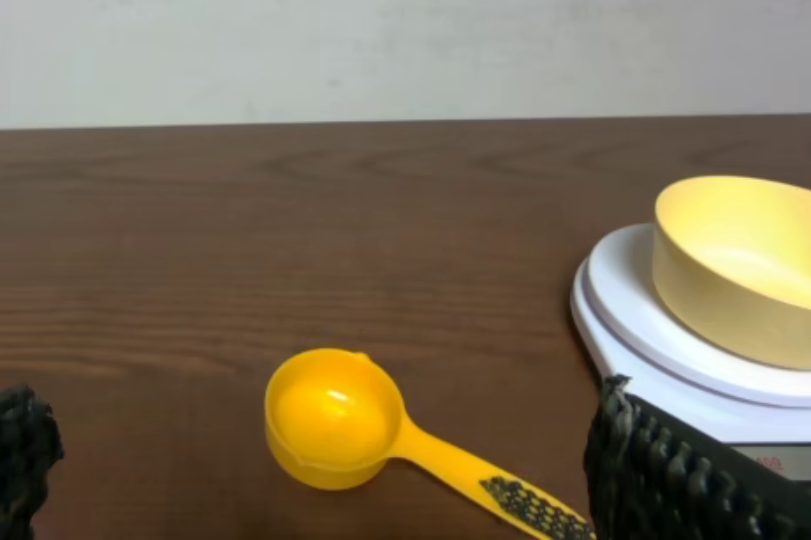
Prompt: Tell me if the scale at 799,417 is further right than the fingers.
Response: Yes.

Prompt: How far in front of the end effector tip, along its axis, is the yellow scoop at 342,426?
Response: 5.4 in.

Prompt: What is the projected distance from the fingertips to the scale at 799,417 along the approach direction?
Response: 4.9 in.

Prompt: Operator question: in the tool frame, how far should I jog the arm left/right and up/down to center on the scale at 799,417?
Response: Right by 8.6 in, down by 4.8 in.

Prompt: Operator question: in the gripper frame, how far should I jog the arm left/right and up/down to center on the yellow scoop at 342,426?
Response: Right by 0.4 in, down by 5.5 in.

